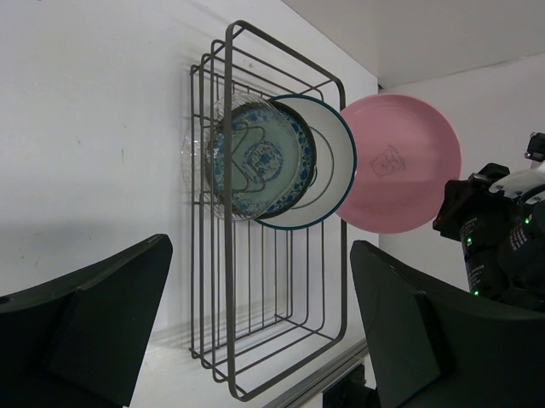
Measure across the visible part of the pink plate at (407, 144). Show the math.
True size ≈ 19.2 cm
Edge pixels: (396, 232), (403, 95)
Apparent size = √((403 − 396)² + (232 − 95)²) = 137 px
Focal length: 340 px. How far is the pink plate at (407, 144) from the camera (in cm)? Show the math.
Distance from the camera = focal length × true size / apparent size = 340 × 19.2 / 137 = 47.6 cm
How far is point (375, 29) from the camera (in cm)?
68.1
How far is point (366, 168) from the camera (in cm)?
49.9
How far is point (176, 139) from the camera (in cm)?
41.8
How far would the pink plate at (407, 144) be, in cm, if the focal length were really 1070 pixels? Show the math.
Distance from the camera = focal length × true size / apparent size = 1070 × 19.2 / 137 = 150.0 cm
